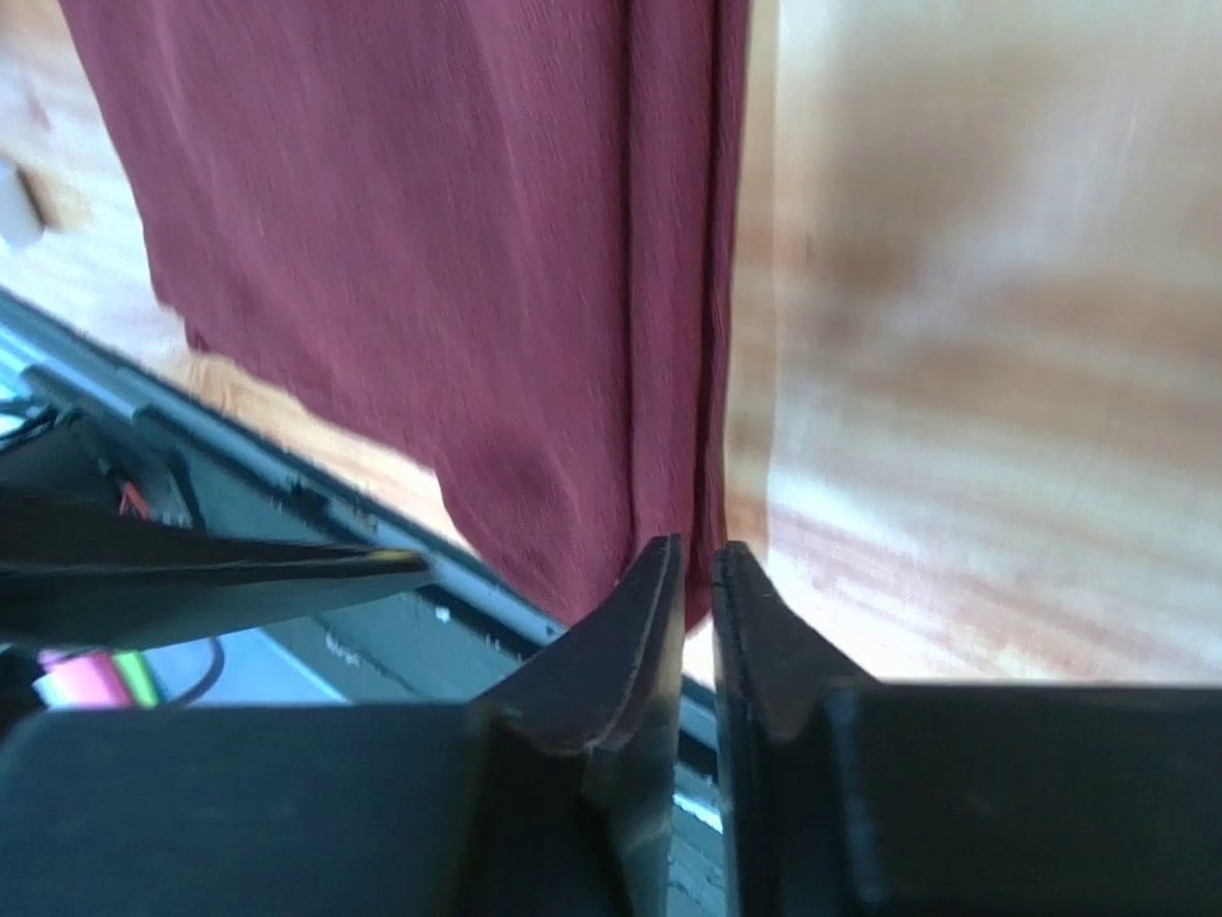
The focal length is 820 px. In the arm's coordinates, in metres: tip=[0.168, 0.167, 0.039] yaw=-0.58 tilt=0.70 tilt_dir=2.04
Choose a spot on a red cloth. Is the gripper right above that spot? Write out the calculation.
Red cloth: pixel (433, 170)
Where the gripper would land: (779, 478)
Gap right in the picture ~ -0.092 m
Gap up in the picture ~ 0.051 m
Picture right, in the arm's axes = (cos(yaw), sin(yaw)) = (cos(-0.58), sin(-0.58)) = (0.836, -0.548)
Picture up, in the arm's axes = (-sin(yaw), cos(yaw)) = (0.548, 0.836)
Move = gap right * picture right + gap up * picture up = -0.092 * (0.836, -0.548) + 0.051 * (0.548, 0.836) = (-0.049, 0.093) m
New position = tip + move = (0.168, 0.167) + (-0.049, 0.093) = (0.119, 0.260) m
Distance to move = sqrt((-0.049)**2 + 0.093**2) = 0.105 m
Lined up (within 0.02 m)? 0.105 >= 0.02, so no
